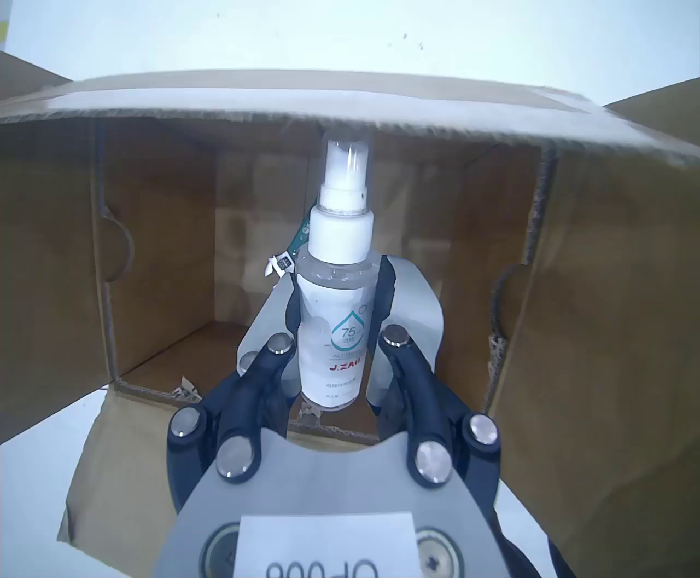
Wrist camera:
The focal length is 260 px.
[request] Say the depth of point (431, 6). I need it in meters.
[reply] Around 0.250m.
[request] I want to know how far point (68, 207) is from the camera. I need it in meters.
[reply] I'd say 0.180m.
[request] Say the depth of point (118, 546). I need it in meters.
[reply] Depth: 0.161m.
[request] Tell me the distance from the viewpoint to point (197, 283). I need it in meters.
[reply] That's 0.318m.
